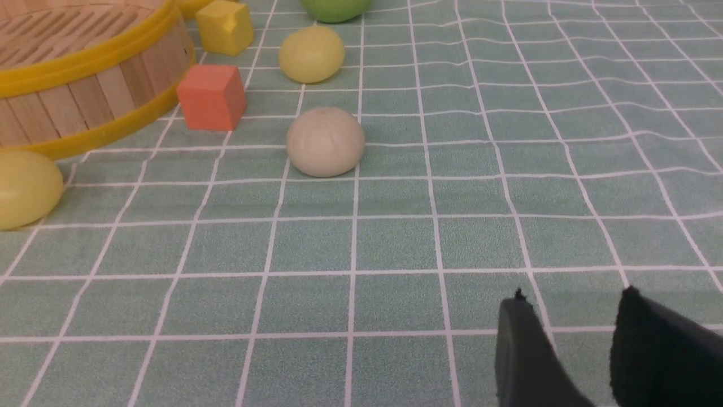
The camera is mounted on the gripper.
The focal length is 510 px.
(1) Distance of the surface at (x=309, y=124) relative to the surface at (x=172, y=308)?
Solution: 13.8 cm
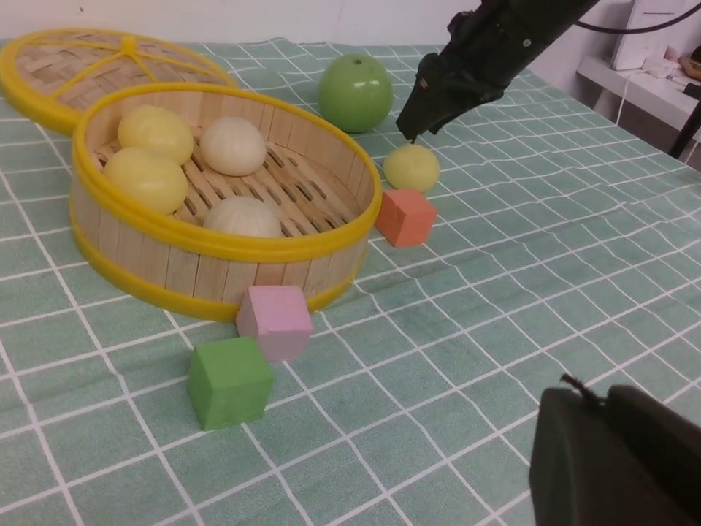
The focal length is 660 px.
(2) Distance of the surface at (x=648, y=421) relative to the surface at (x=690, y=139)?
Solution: 121.4 cm
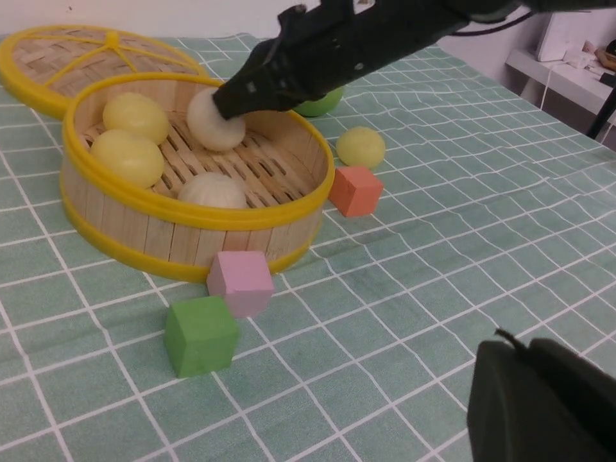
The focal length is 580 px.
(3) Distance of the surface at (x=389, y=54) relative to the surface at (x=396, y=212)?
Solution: 20.1 cm
